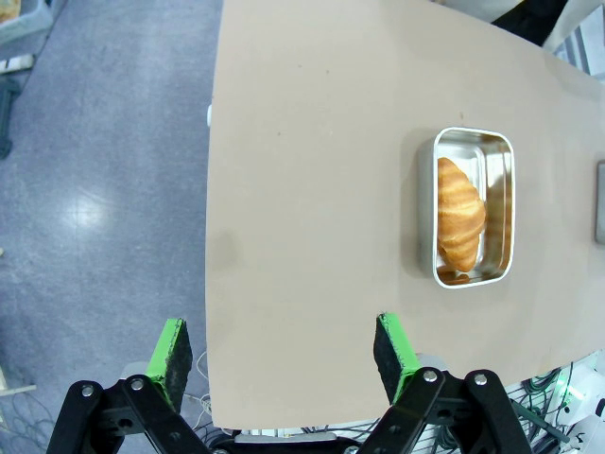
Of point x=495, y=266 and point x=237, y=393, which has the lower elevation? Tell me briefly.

Of point x=495, y=266 and point x=237, y=393, point x=237, y=393 is lower.

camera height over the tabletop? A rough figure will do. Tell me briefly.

The lens's height over the tabletop is 383 millimeters.

